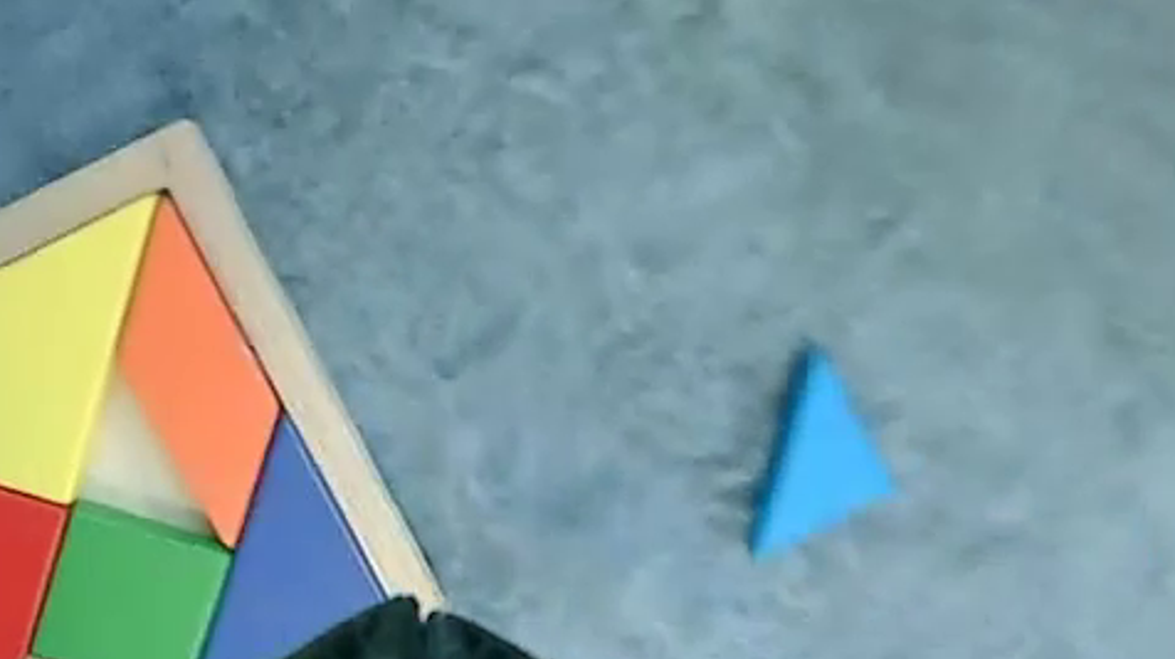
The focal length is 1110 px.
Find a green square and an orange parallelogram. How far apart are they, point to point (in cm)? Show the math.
Green square: pixel (129, 598), depth ≈ 24.3 cm
Orange parallelogram: pixel (196, 376), depth ≈ 23.4 cm
Offset in the image plane ≈ 5.1 cm
Depth offset = 24.3 − 23.4 = 0.9 cm
Straight-line distance = √(offset in the image plane² + depth offset²) = √(5.1² + 0.9²) = 5.2 cm
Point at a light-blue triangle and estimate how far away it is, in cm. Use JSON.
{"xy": [818, 462], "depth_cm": 24.4}
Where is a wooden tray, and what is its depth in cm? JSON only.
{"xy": [304, 386], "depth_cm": 23.6}
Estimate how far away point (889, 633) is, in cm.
26.2
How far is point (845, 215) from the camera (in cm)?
24.2
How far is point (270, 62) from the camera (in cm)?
23.0
